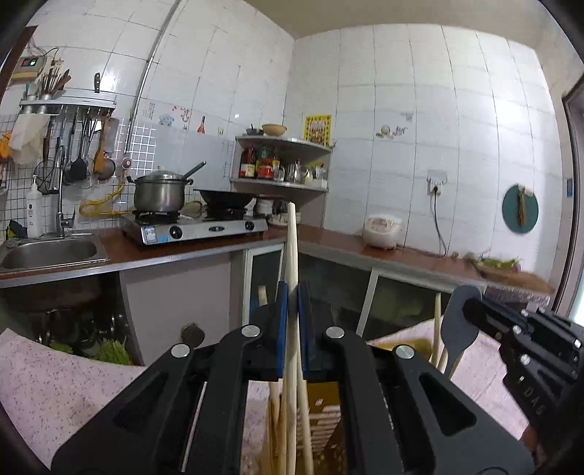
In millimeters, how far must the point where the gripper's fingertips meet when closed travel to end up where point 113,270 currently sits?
682

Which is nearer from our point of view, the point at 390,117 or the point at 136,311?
the point at 136,311

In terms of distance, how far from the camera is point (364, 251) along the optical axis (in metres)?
1.17

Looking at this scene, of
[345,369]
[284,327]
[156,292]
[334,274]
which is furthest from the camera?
[334,274]

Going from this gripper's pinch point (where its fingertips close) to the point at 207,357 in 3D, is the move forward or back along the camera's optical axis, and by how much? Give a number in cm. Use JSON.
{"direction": "back", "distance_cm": 6.2}

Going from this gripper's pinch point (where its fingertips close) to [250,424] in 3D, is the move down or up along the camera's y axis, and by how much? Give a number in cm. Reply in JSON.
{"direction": "down", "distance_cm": 18.6}

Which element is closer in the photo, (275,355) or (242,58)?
(275,355)

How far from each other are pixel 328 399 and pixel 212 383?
0.12 m

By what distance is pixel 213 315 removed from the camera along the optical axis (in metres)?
1.03

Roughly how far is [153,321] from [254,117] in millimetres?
1622

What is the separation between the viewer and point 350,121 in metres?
1.59

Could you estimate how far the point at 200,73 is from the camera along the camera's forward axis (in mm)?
1141

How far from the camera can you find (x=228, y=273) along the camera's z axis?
3.532ft

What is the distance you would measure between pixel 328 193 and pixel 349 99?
822mm

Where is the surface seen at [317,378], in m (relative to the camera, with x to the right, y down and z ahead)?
(0.009, 0.049, 0.065)

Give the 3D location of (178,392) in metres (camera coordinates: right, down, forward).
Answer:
(-0.033, 0.046, 0.047)

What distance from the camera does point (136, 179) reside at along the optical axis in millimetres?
764

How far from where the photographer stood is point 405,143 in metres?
1.38

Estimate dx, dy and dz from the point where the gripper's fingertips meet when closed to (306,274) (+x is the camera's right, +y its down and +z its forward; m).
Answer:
(0.082, 0.209, 1.170)

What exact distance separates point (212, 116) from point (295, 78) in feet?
3.39

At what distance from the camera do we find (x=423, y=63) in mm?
1162

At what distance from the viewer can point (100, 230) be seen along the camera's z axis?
84.7cm

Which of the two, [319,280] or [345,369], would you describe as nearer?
[345,369]

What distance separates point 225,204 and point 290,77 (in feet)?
5.23

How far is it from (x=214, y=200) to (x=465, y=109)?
1.79 metres

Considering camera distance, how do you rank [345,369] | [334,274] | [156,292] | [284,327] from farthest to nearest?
[334,274] > [156,292] > [284,327] > [345,369]

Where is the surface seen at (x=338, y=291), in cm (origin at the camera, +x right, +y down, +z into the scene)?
(25.3, 31.7, 119.1)
